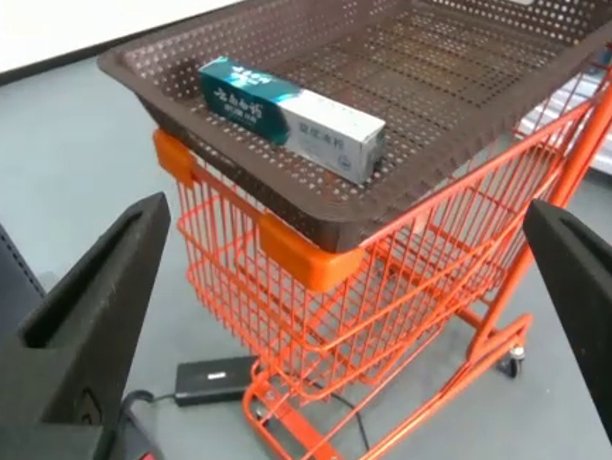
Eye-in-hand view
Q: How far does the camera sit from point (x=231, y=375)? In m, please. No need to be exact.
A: 1.18 meters
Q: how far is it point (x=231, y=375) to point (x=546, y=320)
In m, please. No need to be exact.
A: 0.89 meters
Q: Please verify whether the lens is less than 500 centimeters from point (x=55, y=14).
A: yes
